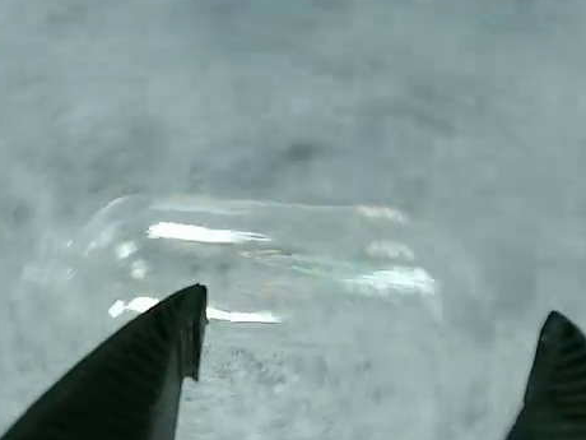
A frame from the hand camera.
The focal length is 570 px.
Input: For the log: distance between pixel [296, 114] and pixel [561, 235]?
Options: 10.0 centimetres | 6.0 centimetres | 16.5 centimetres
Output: 10.0 centimetres
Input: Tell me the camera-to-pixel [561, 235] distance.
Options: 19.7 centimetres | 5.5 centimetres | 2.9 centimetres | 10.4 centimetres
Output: 19.7 centimetres
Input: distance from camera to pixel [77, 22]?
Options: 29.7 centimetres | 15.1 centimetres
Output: 15.1 centimetres
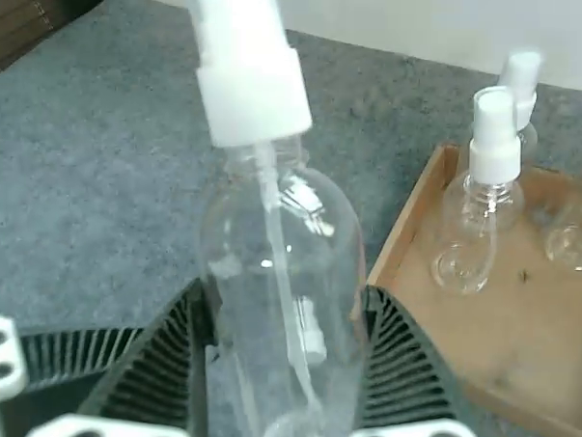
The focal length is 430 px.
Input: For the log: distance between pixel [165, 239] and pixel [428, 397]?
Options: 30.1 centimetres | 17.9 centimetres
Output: 30.1 centimetres
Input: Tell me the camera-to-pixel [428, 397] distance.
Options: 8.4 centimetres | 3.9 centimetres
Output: 8.4 centimetres
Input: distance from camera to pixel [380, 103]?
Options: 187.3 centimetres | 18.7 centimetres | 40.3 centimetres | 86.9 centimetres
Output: 40.3 centimetres
